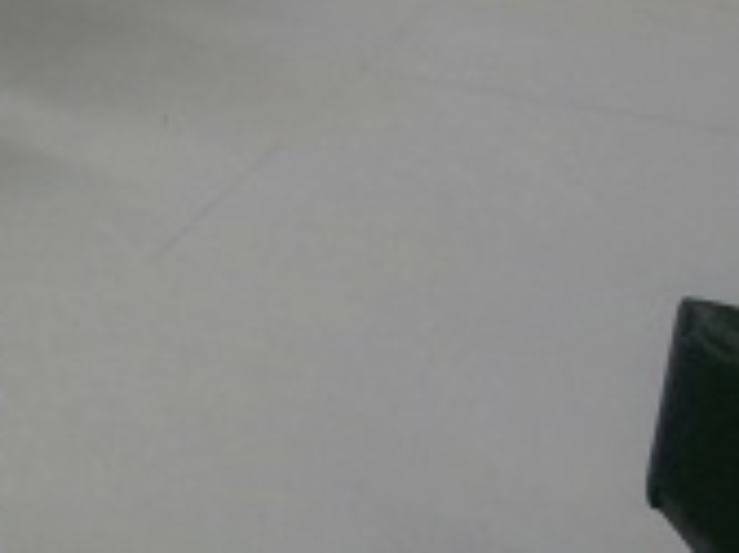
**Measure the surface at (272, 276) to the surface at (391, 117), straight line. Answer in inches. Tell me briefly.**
The estimated distance from the surface at (391, 117) to the surface at (272, 276) is 3.8 in.

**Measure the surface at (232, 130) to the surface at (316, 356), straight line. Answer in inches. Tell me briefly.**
The estimated distance from the surface at (316, 356) to the surface at (232, 130) is 4.7 in.

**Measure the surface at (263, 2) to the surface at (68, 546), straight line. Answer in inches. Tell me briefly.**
The estimated distance from the surface at (68, 546) to the surface at (263, 2) is 11.2 in.

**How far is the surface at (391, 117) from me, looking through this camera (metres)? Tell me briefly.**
Relative to the camera, the surface at (391, 117) sits at a depth of 0.327 m.

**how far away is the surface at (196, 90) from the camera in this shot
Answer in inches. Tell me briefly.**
Seen from the camera, the surface at (196, 90) lies at a depth of 13.5 in.

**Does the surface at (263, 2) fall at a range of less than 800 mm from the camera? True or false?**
true

